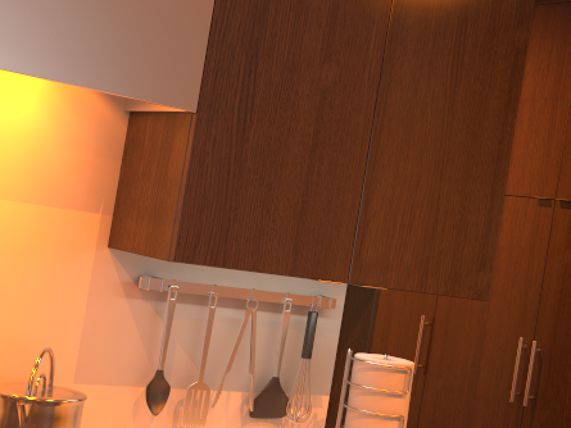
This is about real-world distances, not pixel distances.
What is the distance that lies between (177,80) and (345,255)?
1.85 feet

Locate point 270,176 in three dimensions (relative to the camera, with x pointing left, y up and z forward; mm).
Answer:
(31, 80, 2422)

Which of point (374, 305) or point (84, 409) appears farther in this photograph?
point (374, 305)

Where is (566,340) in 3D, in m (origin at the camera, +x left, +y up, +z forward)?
(-1.06, -0.48, 4.21)

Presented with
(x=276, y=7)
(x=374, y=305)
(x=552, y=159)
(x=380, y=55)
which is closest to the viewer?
(x=276, y=7)

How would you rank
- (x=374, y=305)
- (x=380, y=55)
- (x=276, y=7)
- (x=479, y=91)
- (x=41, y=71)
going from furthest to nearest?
(x=374, y=305) → (x=479, y=91) → (x=380, y=55) → (x=276, y=7) → (x=41, y=71)

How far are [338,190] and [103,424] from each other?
74 centimetres

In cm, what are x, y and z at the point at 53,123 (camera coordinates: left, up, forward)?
(49, 19, 248)

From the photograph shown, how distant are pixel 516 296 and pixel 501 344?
0.20 metres

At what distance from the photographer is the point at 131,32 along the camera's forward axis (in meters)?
2.22

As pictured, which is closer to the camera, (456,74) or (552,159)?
(456,74)

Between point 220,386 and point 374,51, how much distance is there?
0.86 m

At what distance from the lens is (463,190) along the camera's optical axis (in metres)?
2.73

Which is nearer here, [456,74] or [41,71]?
[41,71]

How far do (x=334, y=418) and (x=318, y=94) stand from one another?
3.40 feet

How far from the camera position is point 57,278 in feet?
8.24

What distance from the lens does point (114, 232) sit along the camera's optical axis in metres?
2.55

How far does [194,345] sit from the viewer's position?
270 cm

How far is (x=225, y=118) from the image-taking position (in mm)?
2352

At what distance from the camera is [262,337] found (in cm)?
281

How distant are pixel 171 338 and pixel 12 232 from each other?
454 mm

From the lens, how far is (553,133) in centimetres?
441

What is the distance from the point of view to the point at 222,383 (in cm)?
270
